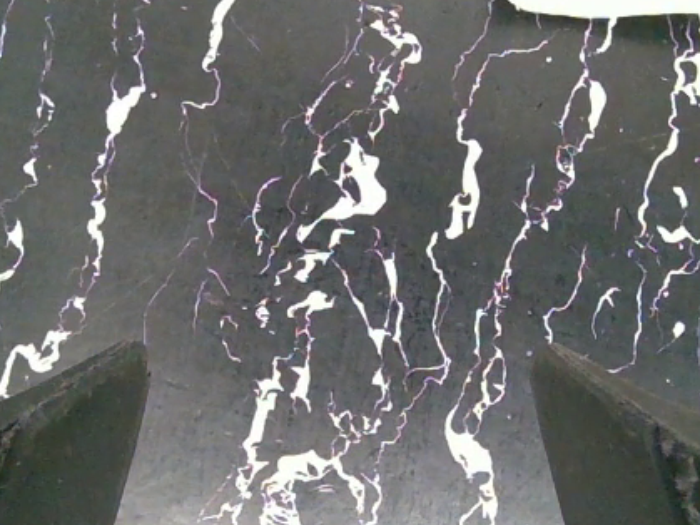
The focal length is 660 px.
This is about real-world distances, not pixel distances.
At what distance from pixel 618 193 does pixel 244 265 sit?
0.192m

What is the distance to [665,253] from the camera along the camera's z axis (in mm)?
331

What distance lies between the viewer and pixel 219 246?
0.320 m

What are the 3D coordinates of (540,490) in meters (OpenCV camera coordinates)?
(0.091, 0.109, 0.311)

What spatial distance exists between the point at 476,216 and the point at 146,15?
7.78 inches

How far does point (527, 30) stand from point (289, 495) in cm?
26.4

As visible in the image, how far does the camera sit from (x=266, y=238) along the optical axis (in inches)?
12.68

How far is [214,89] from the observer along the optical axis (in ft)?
1.090

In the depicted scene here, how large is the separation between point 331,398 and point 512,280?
0.106m

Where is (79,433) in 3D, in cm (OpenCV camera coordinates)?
(-4.6, 2.9, 11.1)

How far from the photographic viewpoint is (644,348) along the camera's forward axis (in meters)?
0.324

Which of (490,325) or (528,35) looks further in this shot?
(528,35)

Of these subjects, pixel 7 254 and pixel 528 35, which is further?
pixel 528 35

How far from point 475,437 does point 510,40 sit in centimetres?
20.3

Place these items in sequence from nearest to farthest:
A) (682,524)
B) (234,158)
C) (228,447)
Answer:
(682,524) → (228,447) → (234,158)

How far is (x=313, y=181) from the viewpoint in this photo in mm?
328

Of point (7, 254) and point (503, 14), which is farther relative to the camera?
point (503, 14)

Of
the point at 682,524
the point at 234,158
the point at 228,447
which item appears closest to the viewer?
the point at 682,524

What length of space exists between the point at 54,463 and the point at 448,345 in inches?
9.34

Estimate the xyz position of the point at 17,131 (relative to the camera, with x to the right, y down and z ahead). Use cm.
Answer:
(-16.6, -6.5, 32.4)

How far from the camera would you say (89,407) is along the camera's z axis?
0.380ft

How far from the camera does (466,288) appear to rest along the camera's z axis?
324 millimetres

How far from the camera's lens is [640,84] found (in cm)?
34.5
